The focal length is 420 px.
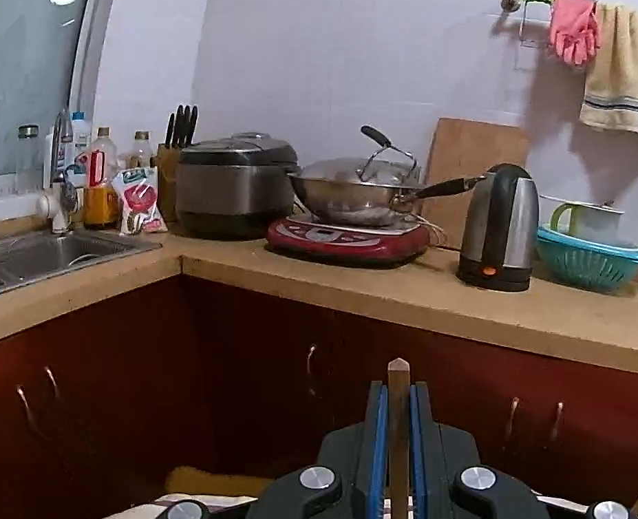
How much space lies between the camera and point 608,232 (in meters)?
0.795

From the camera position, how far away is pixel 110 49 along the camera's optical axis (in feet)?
3.733

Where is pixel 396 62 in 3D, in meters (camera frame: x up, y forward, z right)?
(0.586, 1.150, 0.207)

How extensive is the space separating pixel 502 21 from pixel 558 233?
2.142 feet

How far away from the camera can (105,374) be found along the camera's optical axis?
0.700 metres

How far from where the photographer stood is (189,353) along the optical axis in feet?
3.014

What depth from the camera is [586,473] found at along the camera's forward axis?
552 mm

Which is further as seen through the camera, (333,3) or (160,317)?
(333,3)

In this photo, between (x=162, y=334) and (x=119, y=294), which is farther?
(x=162, y=334)

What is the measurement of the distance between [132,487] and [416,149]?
1118mm

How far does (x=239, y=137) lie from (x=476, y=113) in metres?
0.638

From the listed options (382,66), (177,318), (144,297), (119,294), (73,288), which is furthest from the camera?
(382,66)

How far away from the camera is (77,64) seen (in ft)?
3.754

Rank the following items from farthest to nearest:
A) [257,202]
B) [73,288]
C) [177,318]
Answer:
1. [257,202]
2. [177,318]
3. [73,288]

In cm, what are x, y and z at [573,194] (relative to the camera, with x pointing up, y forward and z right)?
(18.8, 97.9, 66.9)

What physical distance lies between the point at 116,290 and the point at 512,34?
3.771ft

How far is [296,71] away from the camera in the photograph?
1.303 metres

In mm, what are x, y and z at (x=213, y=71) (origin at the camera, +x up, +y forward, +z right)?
(701, 1463, -422)

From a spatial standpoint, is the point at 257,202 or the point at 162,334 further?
the point at 257,202

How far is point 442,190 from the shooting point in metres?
0.760

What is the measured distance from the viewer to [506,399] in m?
0.599

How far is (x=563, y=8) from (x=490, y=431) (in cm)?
101.5

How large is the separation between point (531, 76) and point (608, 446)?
943 mm
